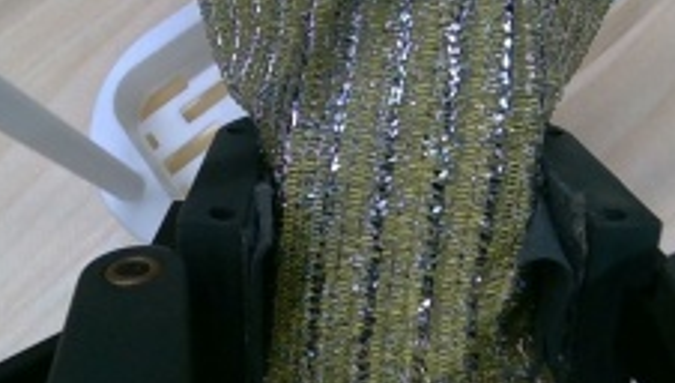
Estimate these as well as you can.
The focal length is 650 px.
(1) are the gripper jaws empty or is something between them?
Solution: something's between them
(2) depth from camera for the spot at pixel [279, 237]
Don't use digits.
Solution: Eight centimetres.
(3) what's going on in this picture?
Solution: a black gripper has a sparkly gold and silver striped fabric between its jaws, with a white plastic item with slots behind it on a light wood-look surface.
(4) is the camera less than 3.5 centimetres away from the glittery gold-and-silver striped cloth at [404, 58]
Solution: No.
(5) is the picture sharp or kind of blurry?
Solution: it's a bit soft and grainy, with fine detail looking smeared.
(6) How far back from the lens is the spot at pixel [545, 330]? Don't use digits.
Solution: Eight centimetres.
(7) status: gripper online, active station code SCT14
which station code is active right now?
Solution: the active station code is SCT14.
